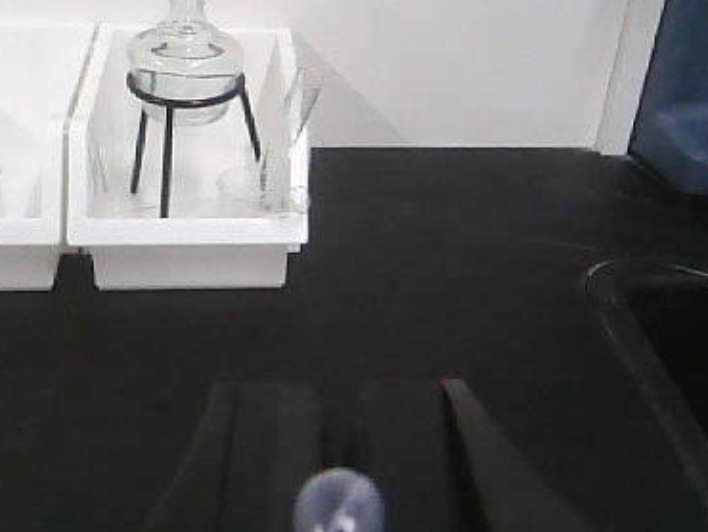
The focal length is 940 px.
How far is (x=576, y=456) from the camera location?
0.56m

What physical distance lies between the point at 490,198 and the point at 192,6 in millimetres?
302

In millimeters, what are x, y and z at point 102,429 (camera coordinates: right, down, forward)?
(-143, 93, 544)

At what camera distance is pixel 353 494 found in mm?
92

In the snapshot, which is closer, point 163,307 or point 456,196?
point 163,307

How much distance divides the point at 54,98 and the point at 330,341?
325mm

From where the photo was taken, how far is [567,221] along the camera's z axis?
2.499 feet

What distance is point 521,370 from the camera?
2.010 ft

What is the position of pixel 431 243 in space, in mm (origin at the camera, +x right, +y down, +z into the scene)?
(60, -17, 728)

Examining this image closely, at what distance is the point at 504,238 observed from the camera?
73.7 cm

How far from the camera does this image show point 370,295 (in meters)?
0.67

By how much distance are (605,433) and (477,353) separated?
9.6cm

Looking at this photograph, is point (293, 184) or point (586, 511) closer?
point (586, 511)

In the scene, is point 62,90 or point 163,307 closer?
point 163,307

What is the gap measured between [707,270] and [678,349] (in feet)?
0.28

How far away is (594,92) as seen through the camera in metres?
0.83

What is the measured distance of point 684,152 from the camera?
30.80 inches

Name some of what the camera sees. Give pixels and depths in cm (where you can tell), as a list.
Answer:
- tripod [167, 136]: 61.9 cm
- transparent chemical [243, 182]
